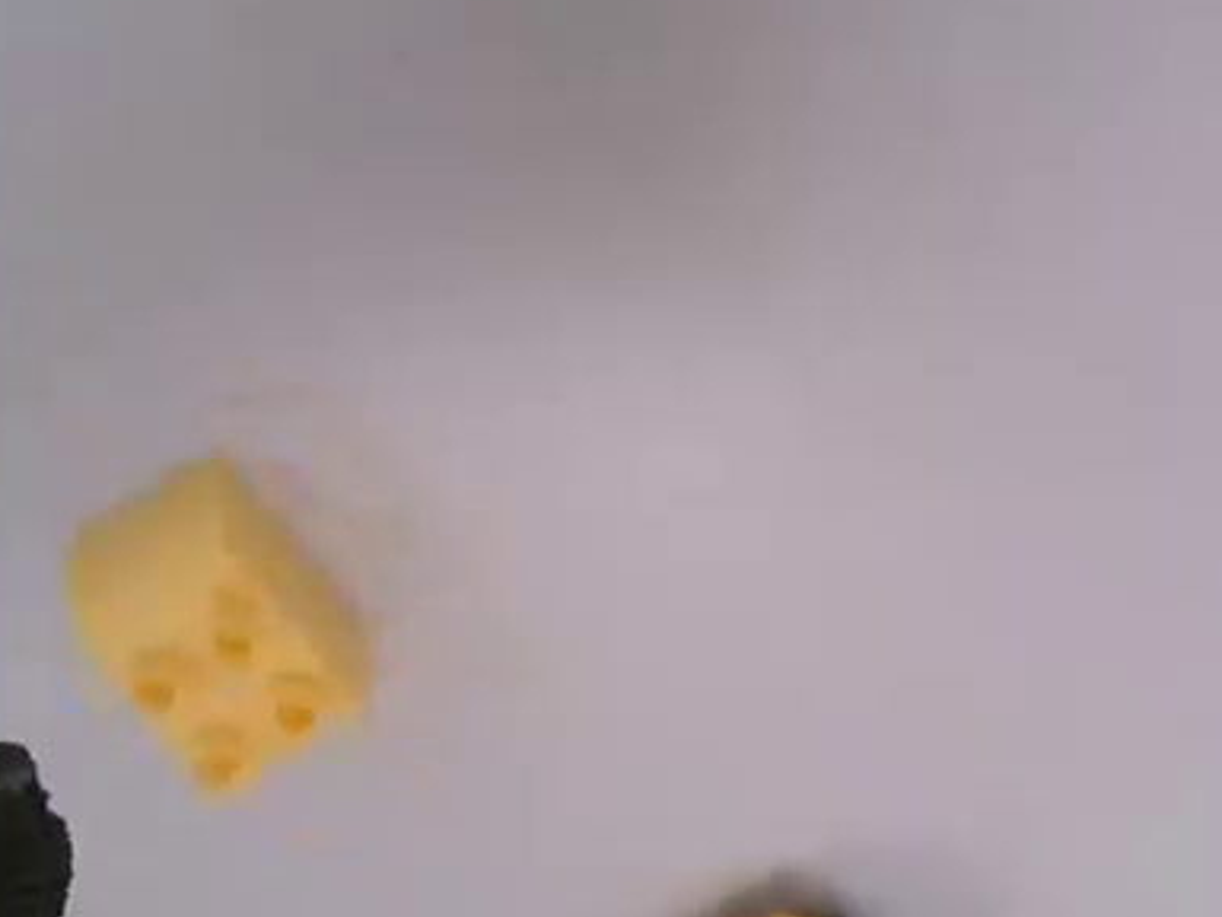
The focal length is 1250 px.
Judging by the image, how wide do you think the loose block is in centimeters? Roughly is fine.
Somewhere near 5 cm.
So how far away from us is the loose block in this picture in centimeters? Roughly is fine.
The camera is 20 cm from the loose block.
